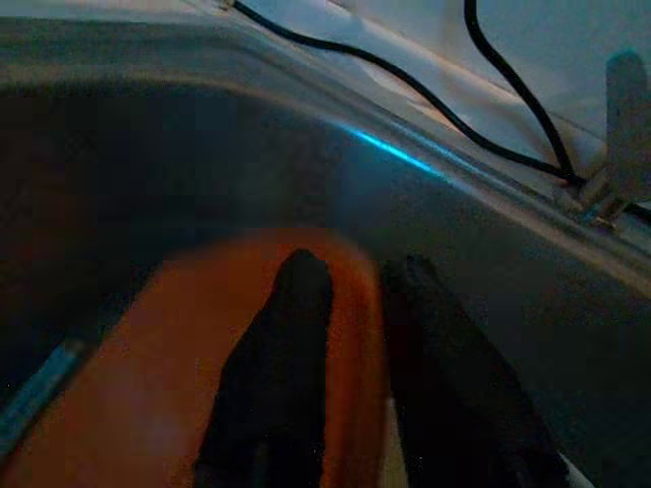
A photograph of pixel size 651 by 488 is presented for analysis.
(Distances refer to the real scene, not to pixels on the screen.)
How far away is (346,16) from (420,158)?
0.140m

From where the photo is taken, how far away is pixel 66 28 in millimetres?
161

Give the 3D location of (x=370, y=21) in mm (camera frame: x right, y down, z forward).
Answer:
(33, -161, 296)

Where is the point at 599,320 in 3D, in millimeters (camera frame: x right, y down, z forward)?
(150, 45, 219)

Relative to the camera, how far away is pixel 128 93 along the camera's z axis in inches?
6.74

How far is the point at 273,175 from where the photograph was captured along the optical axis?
235 mm

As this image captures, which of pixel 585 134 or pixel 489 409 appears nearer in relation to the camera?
pixel 489 409

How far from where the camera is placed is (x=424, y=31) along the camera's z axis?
28.5cm

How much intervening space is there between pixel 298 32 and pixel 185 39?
11.3cm

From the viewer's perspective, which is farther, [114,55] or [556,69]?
[556,69]

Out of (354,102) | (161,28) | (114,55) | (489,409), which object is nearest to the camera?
(489,409)

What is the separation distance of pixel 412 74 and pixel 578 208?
5.63 inches

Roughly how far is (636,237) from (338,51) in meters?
0.238

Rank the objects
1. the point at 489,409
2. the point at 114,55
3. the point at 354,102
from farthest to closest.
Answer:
the point at 354,102 → the point at 114,55 → the point at 489,409

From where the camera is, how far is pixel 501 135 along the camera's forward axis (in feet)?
0.903

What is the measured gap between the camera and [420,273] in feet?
0.277

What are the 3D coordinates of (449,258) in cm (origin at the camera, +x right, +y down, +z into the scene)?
(7.3, 1.1, 23.8)

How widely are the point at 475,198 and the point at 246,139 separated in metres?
0.132

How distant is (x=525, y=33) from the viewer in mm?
257

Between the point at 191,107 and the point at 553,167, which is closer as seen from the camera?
the point at 191,107

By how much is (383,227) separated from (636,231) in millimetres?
167

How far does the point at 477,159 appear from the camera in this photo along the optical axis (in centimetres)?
26.4

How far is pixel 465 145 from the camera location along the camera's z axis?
27.0cm
